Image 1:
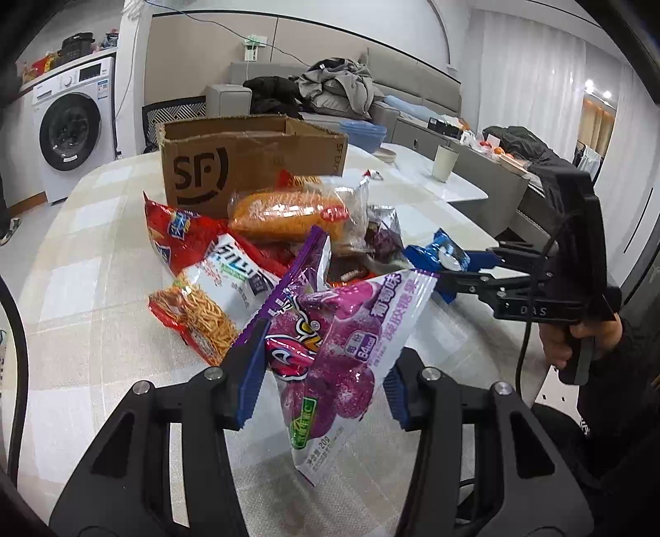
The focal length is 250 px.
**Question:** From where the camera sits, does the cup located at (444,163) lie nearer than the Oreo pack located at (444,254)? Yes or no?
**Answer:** No.

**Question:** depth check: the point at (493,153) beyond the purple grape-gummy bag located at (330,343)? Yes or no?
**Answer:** Yes.

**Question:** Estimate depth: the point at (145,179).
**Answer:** 430 mm.

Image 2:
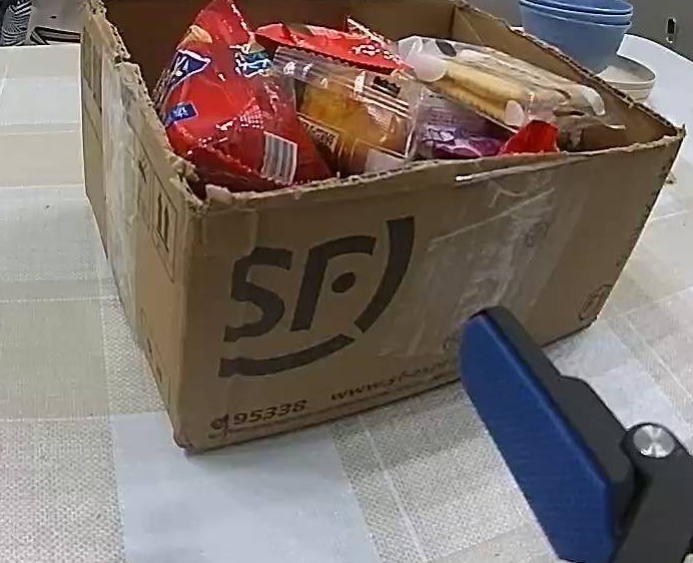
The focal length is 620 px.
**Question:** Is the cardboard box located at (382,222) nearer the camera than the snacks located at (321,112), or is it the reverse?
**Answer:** The cardboard box.

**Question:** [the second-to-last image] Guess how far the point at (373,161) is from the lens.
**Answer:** 711 mm.

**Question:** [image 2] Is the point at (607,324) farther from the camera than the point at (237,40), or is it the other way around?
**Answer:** The point at (607,324).

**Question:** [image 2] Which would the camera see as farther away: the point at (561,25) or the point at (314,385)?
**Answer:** The point at (561,25).

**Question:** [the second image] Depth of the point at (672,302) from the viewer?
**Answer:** 377 mm.

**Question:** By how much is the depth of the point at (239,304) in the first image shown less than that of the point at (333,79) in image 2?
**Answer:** 76 mm.

